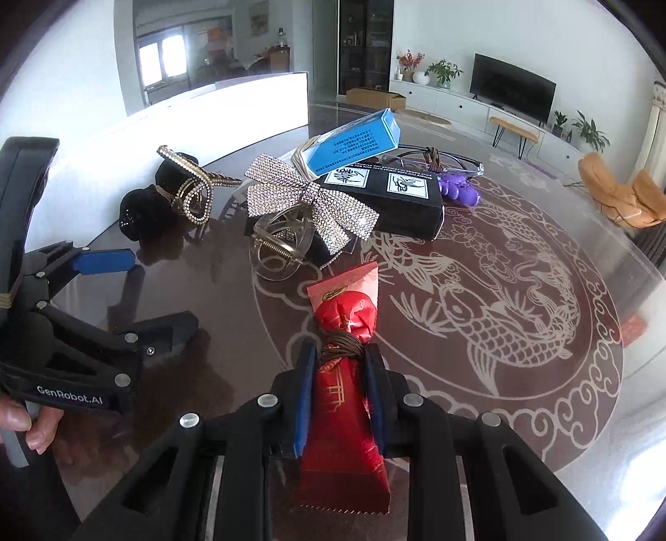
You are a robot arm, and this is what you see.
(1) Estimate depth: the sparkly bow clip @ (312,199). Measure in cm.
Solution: About 18.2 cm from the camera.
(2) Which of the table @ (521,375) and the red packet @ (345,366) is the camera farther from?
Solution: Probably the table.
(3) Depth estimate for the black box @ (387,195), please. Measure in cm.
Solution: Estimated at 21.9 cm.
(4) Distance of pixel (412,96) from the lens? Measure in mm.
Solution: I'd say 2818 mm.
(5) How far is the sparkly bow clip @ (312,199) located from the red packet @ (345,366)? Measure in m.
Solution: 0.121 m
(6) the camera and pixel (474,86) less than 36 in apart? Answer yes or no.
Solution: No
